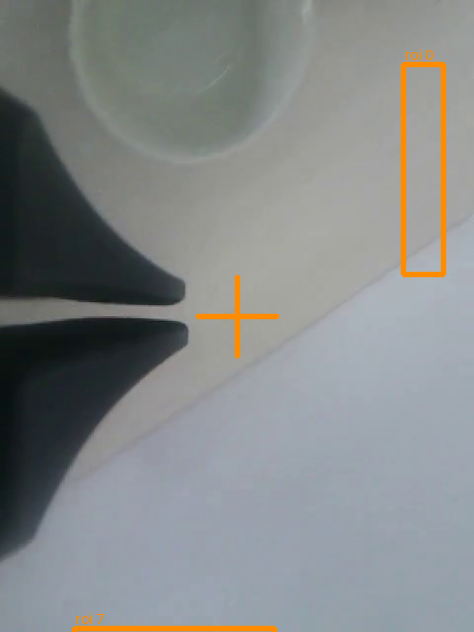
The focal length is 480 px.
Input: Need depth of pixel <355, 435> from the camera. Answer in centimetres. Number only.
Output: 53.7
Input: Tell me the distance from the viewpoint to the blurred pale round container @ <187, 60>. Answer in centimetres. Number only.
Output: 32.2
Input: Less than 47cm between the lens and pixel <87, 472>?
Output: nope
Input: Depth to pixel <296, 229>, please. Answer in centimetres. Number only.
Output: 50.3
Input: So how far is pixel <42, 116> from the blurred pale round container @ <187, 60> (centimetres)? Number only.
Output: 10.1
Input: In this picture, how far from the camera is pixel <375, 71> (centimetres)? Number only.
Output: 41.0
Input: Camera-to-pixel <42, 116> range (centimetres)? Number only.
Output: 31.8
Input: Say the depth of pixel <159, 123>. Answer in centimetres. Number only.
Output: 31.4
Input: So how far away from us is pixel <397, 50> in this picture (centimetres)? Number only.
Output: 40.5
